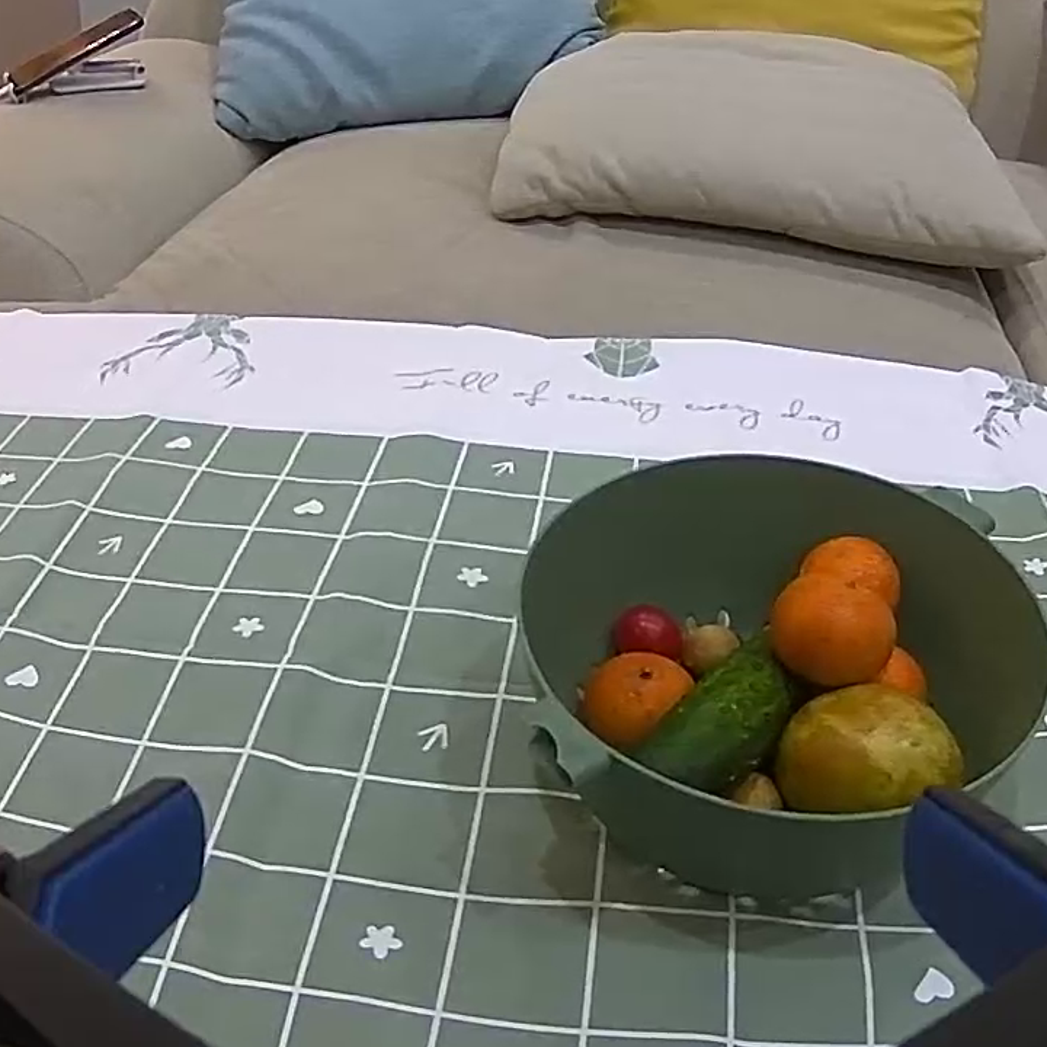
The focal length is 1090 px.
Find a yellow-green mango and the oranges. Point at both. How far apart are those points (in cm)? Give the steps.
Yellow-green mango: pixel (871, 749), depth ≈ 34.9 cm
Oranges: pixel (836, 631), depth ≈ 38.1 cm
Offset across the image ≈ 3.7 cm
Depth offset = 38.1 - 34.9 = 3.2 cm
Distance = sqrt(offset across the image^2 + depth offset^2) = sqrt(3.7^2 + 3.2^2) = 4.9 cm
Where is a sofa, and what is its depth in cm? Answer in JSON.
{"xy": [339, 204], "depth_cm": 90.9}
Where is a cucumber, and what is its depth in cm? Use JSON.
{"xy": [726, 714], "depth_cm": 36.3}
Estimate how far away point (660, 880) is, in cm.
37.3
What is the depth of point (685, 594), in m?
0.468
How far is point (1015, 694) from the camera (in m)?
0.369
